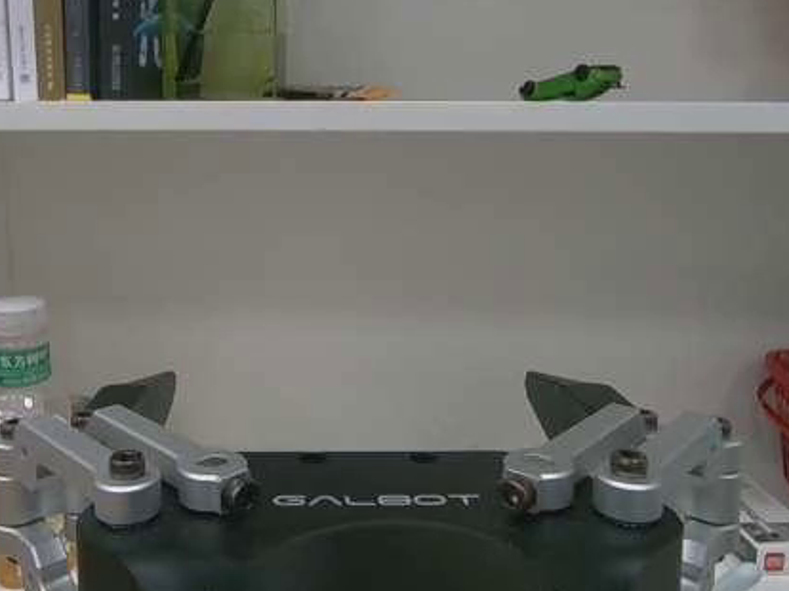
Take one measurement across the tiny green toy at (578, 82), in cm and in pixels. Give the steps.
Actual size ≈ 7.4 cm
Opposite edges: (526, 82), (622, 82)
Apparent size = 622 − 526 = 96 px
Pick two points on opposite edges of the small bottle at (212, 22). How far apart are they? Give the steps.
Actual size ≈ 9.4 cm
Opposite edges: (162, 22), (284, 22)
Apparent size = 284 − 162 = 122 px
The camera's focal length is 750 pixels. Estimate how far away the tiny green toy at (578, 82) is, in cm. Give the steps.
Distance from the camera = focal length × actual size / apparent size = 750 × 7.4 / 96 = 57.8 cm
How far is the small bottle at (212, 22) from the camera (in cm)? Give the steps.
Distance from the camera = focal length × actual size / apparent size = 750 × 9.4 / 122 = 57.8 cm
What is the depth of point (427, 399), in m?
0.742
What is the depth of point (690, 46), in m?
0.681
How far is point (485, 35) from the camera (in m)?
0.689
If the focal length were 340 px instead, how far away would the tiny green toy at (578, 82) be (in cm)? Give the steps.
Distance from the camera = focal length × actual size / apparent size = 340 × 7.4 / 96 = 26.2 cm
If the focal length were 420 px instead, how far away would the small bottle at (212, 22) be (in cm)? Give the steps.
Distance from the camera = focal length × actual size / apparent size = 420 × 9.4 / 122 = 32.4 cm
